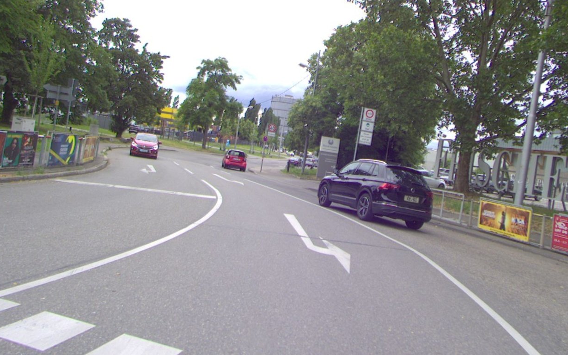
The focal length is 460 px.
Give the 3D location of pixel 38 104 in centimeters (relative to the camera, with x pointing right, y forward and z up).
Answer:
(-1703, 3190, 490)

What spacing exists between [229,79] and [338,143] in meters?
32.0

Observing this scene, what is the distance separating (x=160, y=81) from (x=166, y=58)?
2.92 m

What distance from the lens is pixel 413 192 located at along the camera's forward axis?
11640 mm

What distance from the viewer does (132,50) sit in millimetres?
45857

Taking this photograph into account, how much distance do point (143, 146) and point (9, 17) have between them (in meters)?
14.9

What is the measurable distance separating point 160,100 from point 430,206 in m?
39.6

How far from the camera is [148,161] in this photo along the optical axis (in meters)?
26.4

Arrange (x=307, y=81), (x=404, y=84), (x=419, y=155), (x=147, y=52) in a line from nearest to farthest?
1. (x=404, y=84)
2. (x=307, y=81)
3. (x=419, y=155)
4. (x=147, y=52)

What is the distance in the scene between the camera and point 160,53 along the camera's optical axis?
45.4 m

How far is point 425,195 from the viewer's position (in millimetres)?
11602

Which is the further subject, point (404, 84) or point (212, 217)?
point (404, 84)

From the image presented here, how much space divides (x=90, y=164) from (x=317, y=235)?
35.9 feet

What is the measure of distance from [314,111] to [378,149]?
9844mm

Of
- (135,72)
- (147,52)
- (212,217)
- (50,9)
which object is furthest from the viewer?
(135,72)

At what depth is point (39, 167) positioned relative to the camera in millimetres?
12301

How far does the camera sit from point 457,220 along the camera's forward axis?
54.9 ft

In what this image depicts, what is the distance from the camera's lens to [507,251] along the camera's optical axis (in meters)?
11.5

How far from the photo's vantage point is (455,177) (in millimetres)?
30116

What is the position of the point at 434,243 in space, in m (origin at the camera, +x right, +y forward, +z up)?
(3.41, 10.34, -1.43)

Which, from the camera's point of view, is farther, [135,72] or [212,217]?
[135,72]

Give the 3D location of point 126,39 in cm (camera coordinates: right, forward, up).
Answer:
(-1729, 5002, 1462)

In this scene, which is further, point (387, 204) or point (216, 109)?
point (216, 109)
